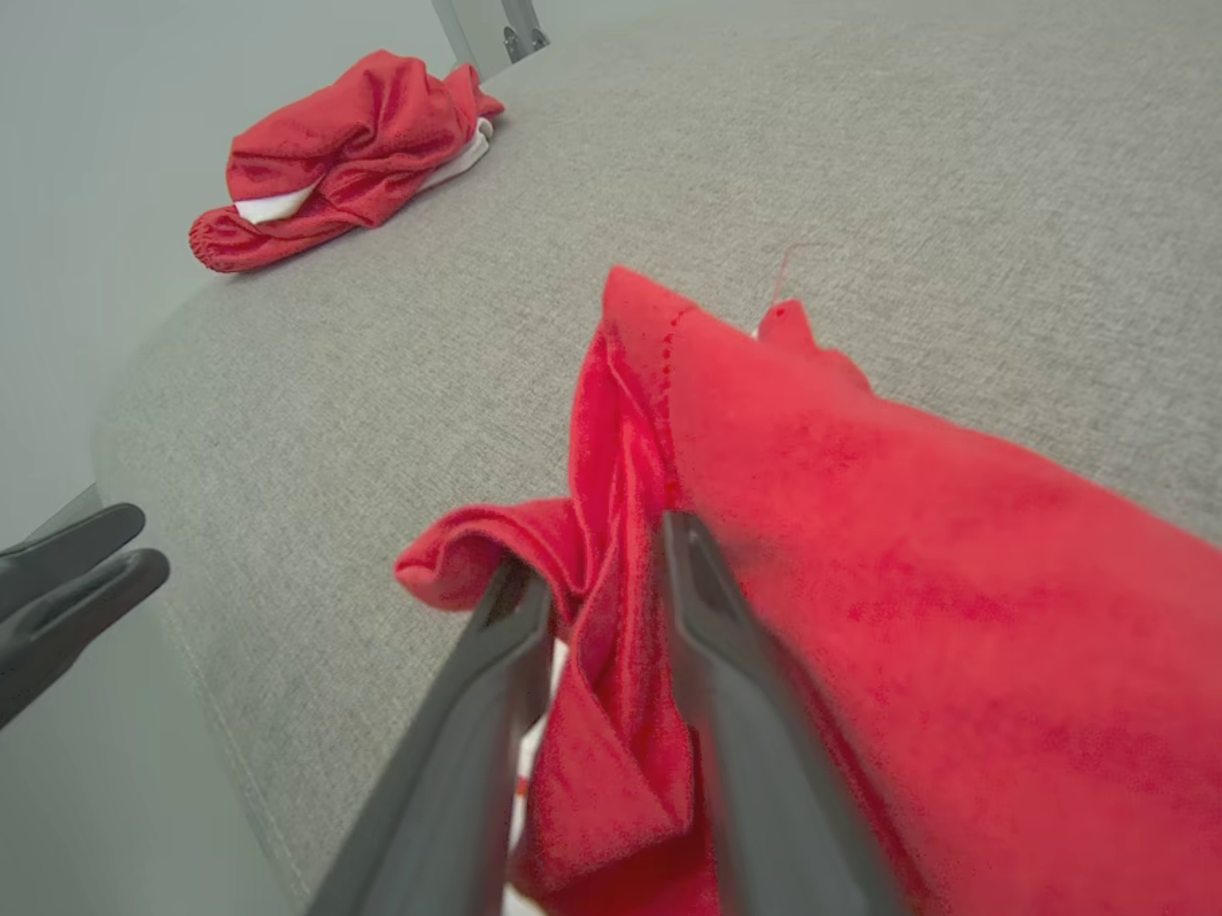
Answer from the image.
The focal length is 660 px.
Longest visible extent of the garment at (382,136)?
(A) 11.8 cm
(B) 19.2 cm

B

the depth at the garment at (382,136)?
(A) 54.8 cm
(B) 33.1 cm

B

